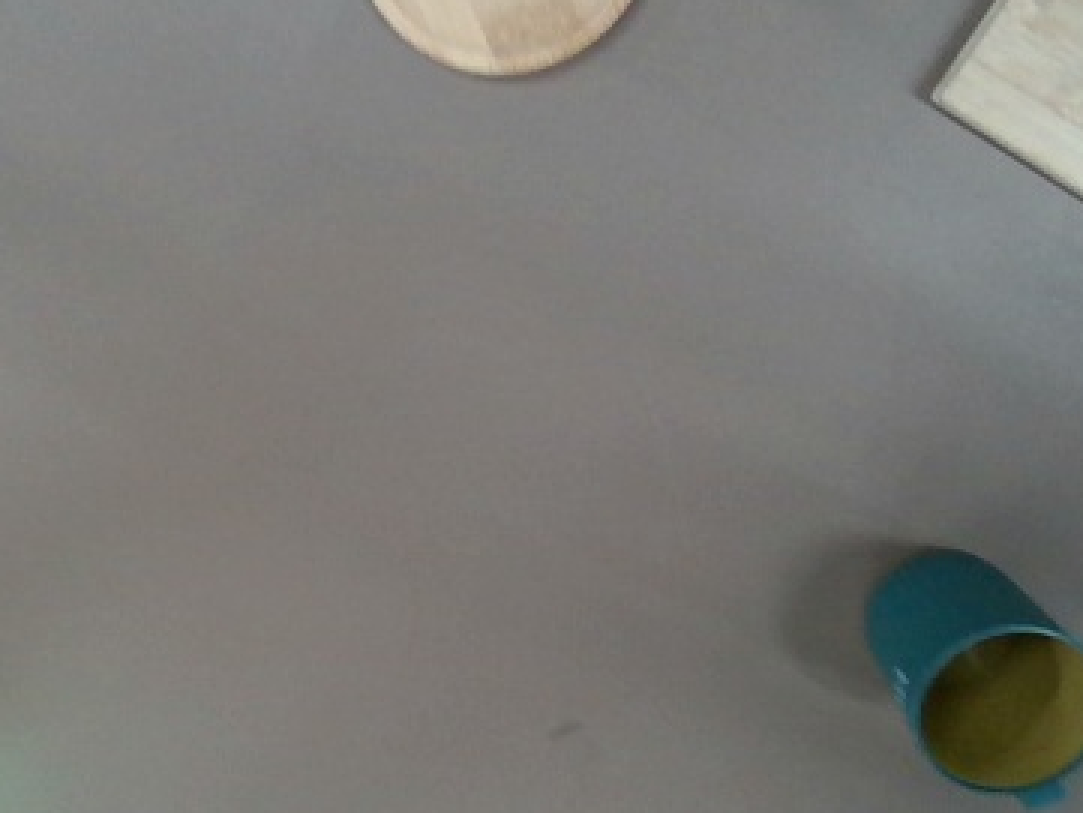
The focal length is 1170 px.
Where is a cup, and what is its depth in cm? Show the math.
Location: (1003, 700)
Endpoints: (921, 745), (1042, 611)
Apparent size = √((1042 − 921)² + (745 − 611)²) = 181 px
Physical size ≈ 8.4 cm
Distance from the camera = focal length × physical size ÷ apparent size = 1170 × 8.4 ÷ 181 = 54.3 cm
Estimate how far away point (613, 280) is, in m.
0.563
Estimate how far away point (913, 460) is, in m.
0.572
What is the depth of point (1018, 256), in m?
0.539
